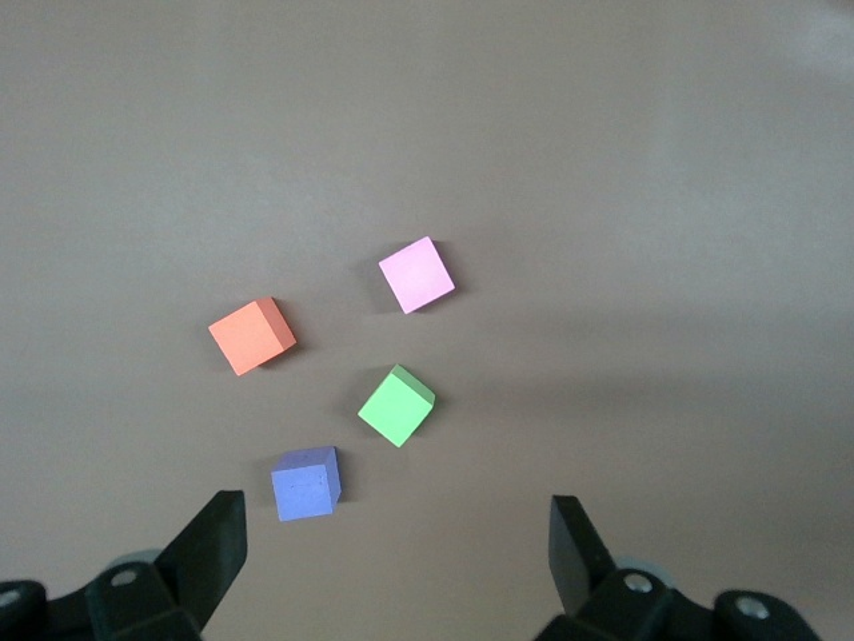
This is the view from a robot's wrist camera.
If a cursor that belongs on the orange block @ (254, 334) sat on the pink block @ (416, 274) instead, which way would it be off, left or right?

right

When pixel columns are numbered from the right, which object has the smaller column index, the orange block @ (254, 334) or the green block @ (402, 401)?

the green block

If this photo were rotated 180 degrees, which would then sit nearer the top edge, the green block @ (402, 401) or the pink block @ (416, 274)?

the green block

